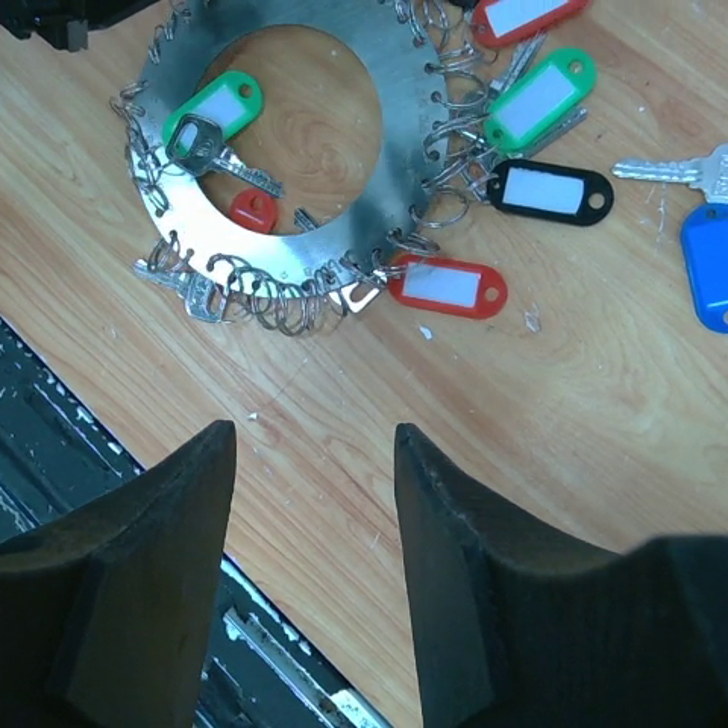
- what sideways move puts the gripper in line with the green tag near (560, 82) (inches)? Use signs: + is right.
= 3.7
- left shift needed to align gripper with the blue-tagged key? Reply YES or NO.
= NO
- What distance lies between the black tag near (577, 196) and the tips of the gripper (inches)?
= 6.1
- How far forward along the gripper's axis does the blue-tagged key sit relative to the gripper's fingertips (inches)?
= 3.7
